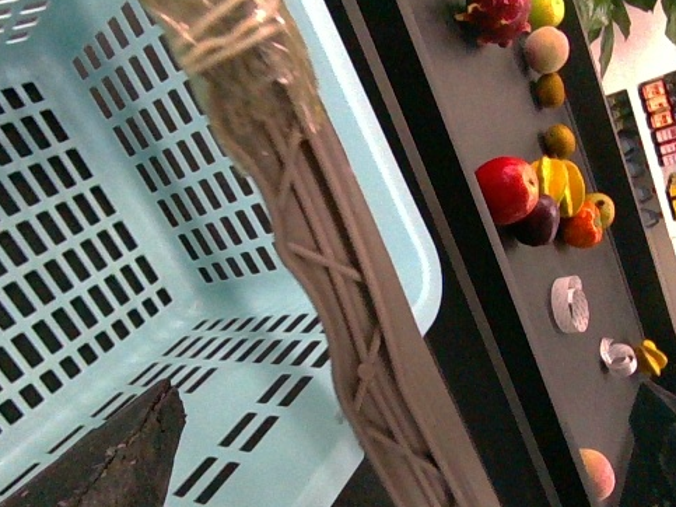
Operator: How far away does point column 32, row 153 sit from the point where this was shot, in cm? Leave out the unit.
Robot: 36.6
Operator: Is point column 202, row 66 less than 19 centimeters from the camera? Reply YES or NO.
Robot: YES
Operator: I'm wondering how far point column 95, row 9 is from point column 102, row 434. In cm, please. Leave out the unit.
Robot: 33.5
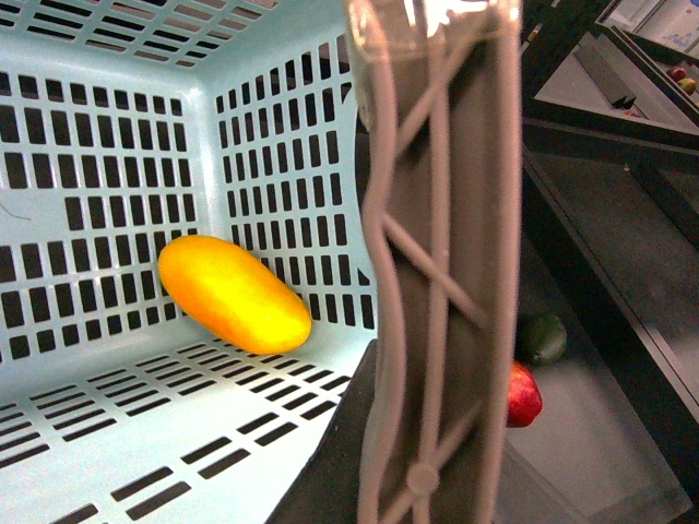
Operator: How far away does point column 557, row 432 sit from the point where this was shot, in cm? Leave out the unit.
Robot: 58.7
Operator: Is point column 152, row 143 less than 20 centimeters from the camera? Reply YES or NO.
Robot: NO
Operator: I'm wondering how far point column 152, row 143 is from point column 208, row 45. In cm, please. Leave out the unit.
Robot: 8.1
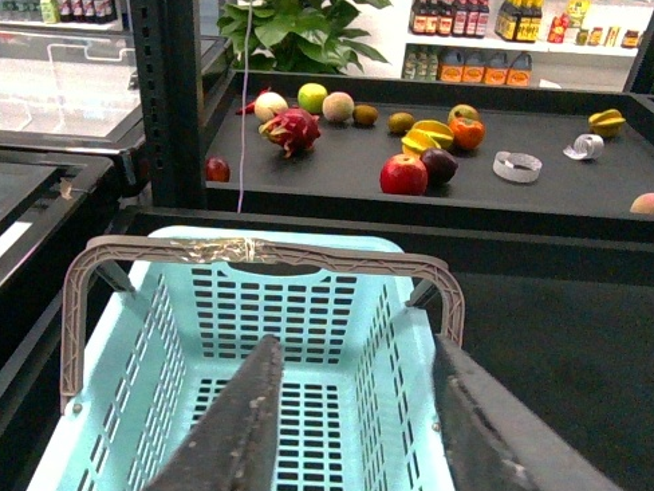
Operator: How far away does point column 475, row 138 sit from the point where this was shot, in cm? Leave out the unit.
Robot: 136.9
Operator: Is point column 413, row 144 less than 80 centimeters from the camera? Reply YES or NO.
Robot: NO
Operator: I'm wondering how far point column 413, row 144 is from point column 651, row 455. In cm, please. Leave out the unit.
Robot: 82.1
